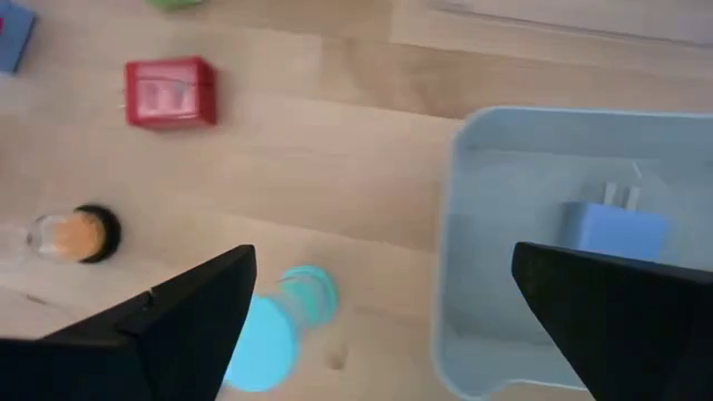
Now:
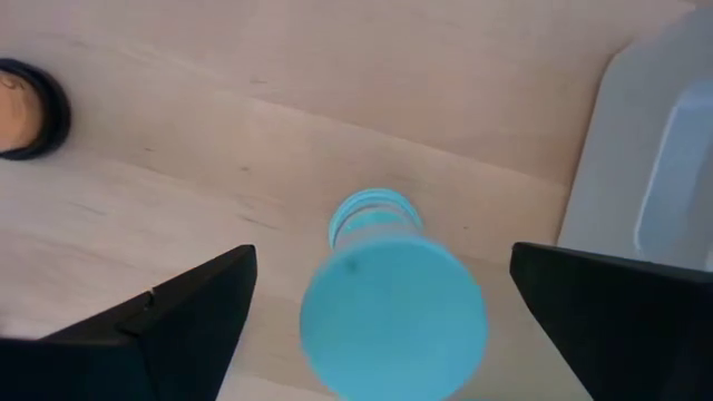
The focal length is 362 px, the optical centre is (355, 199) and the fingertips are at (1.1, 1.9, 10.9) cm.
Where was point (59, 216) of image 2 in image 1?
[111, 297]
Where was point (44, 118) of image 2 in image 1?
[105, 238]
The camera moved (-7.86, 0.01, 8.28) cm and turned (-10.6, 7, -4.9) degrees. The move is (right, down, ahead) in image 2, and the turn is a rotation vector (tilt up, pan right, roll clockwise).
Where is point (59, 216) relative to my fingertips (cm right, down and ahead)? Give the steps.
Match in image 1: (111, 297)
Lens distortion: small
With the camera's turn undone = (111, 297) rotated by (10.6, -7, 4.9) degrees = (44, 209)
Disparity in x = 44 − 59 = -15 px
Pixels from centre = 44 − 355 = -311 px
Depth = (focal length × move right − pixels from centre × move ahead) ÷ disparity = (362 × (-7.86) − (-311) × 8.28) ÷ (-15) = (-2845.32 − (-2575.08)) ÷ (-15) = -270.24 ÷ (-15) = 18.0 cm
Right of the camera ≈ -14.9 cm
Down from the camera ≈ 0.8 cm
Offset = (right, down, depth) − fingertips = (-14.9, 0.8, 18.0) − (1.1, 1.9, 10.9) = (-16.0, -1.1, 7.1) cm
Is that point where the fingertips would close? no
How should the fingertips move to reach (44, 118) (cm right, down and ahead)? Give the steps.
Match in image 1: (105, 238)
Lens distortion: small
With the camera's turn undone = (105, 238) rotated by (10.6, -7, 4.9) degrees = (33, 146)
Disparity in y = 146 − 118 = 28 px
Pixels from centre = 146 − 199 = -53 px
Depth = (focal length × move down − pixels from centre × move ahead) ÷ disparity = (362 × 0.01 − (-53) × 8.28) ÷ 28 = (3.62 − (-438.84)) ÷ 28 = 442.46 ÷ 28 = 15.8 cm
Right of the camera ≈ -13.8 cm
Down from the camera ≈ -3.6 cm
Offset = (right, down, depth) − fingertips = (-13.8, -3.6, 15.8) − (1.1, 1.9, 10.9) = (-14.9, -5.5, 4.9) cm
Is that point where the fingertips would close? no
